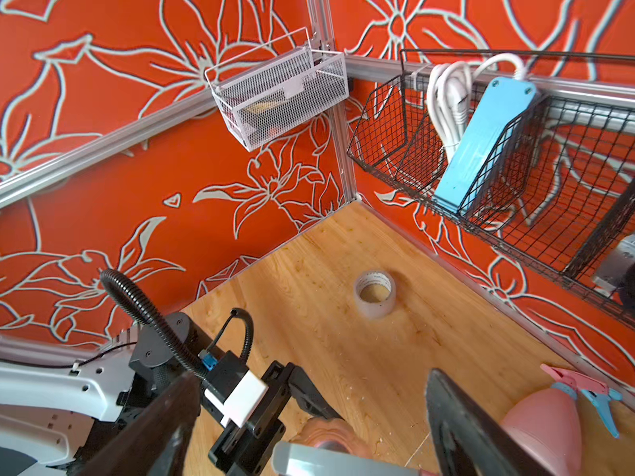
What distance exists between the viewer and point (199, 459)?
1.624ft

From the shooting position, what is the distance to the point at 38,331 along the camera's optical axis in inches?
25.28

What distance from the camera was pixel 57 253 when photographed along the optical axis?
0.579 metres

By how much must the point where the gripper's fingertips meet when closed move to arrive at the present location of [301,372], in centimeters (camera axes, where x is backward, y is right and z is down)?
(-20.7, -1.7, 9.3)

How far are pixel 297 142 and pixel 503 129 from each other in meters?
0.545

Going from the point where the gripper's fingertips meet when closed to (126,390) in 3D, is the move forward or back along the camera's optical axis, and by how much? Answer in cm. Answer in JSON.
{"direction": "forward", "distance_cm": 23.2}

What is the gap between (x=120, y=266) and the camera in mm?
662

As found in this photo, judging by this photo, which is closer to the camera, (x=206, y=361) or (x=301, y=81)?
(x=206, y=361)

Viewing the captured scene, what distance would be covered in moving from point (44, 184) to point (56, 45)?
230 millimetres

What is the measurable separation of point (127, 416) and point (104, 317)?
0.499 metres

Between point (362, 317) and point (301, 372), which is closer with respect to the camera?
point (301, 372)

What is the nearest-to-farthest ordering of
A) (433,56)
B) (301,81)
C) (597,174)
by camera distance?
(597,174) → (433,56) → (301,81)

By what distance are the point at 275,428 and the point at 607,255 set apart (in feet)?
1.303

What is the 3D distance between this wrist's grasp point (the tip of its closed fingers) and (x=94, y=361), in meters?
0.383

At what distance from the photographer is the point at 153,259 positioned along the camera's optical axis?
696 millimetres

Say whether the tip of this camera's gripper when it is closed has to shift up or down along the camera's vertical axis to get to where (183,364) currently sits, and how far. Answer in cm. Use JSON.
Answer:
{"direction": "down", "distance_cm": 5.4}

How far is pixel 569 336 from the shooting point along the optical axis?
481 mm

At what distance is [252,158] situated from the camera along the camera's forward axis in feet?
2.295

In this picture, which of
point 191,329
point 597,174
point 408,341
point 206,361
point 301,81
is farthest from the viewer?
point 408,341

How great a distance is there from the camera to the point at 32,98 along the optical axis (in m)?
0.445

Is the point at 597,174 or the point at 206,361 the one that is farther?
the point at 597,174

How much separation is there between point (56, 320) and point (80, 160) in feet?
1.328

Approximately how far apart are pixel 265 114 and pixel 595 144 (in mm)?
475

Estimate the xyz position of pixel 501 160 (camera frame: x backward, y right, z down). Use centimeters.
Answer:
(-31.8, 21.7, -8.6)

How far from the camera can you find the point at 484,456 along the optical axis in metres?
0.068

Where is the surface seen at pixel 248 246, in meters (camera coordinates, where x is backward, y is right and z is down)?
(-0.833, -0.217, 0.025)

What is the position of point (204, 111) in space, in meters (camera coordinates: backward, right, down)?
(-0.588, -0.255, -0.266)
